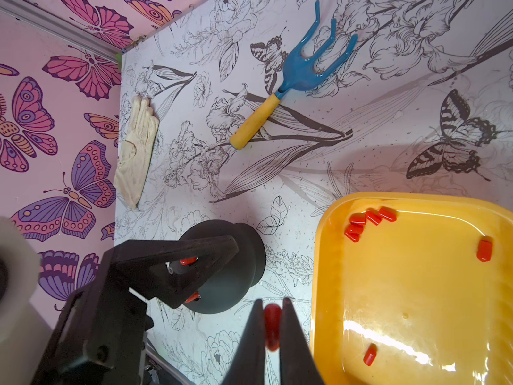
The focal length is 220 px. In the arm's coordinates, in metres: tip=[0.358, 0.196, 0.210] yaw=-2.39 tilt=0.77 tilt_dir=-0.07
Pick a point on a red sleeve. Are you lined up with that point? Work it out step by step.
Red sleeve: pixel (272, 329)
Going straight down, the gripper lands at: (364, 245)
Offset right in the image ≈ 0.008 m, ignoring height (the point only appears left of the landing spot because of the viewpoint)
Offset up in the image ≈ 0.000 m
Image right, in the arm's axes = (cos(yaw), sin(yaw)) = (cos(-2.39), sin(-2.39)) = (-0.731, -0.683)
Image up, in the arm's axes = (-sin(yaw), cos(yaw)) = (0.683, -0.731)
Move = offset right × image right + offset up × image up = 0.008 × (-0.731, -0.683) + 0.000 × (0.683, -0.731) = (-0.006, -0.005) m
Goal = tip + move = (0.358, 0.196) + (-0.006, -0.005) = (0.352, 0.191) m
Distance to move = √((-0.006)² + (-0.005)²) = 0.008 m
Lined up (within 0.02 m)? 0.008 < 0.02, so yes
